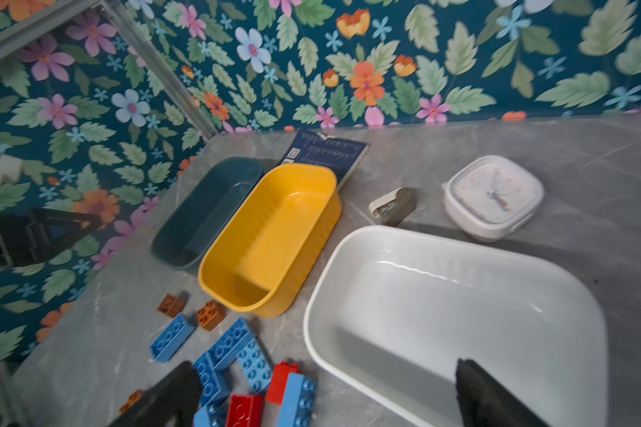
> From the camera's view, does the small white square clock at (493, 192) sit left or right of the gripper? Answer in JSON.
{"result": "right"}
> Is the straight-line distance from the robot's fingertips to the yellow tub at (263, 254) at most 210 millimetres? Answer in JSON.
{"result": false}
